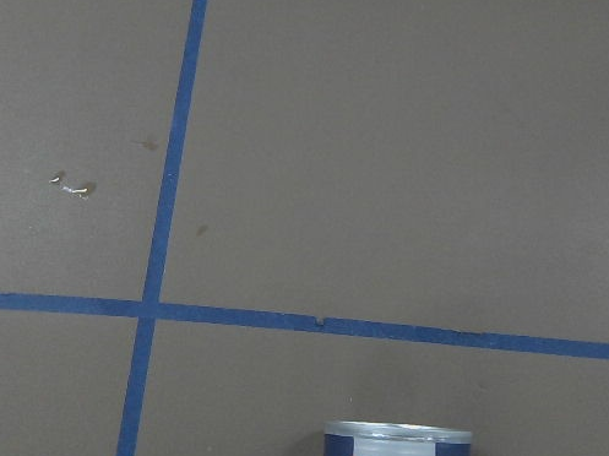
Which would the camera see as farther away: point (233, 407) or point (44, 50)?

point (44, 50)

